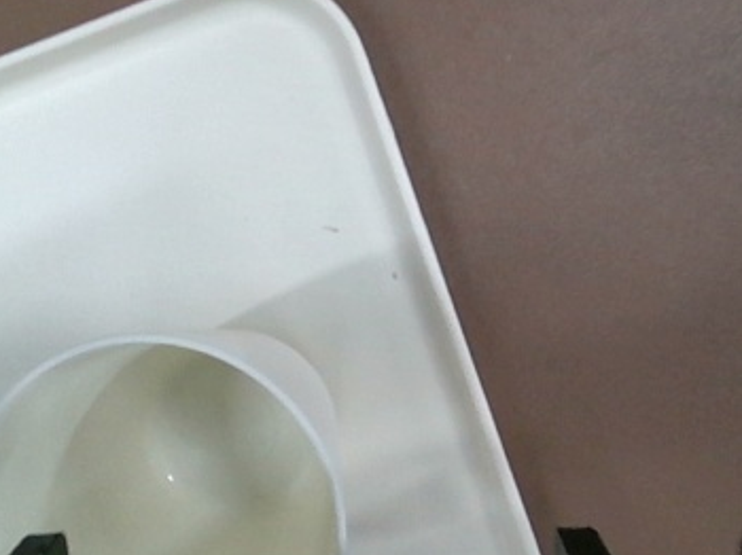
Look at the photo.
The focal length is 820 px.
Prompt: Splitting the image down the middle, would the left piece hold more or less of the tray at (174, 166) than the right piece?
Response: more

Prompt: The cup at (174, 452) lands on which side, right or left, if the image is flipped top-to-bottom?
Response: left

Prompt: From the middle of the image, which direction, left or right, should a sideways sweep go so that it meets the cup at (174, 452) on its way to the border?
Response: left

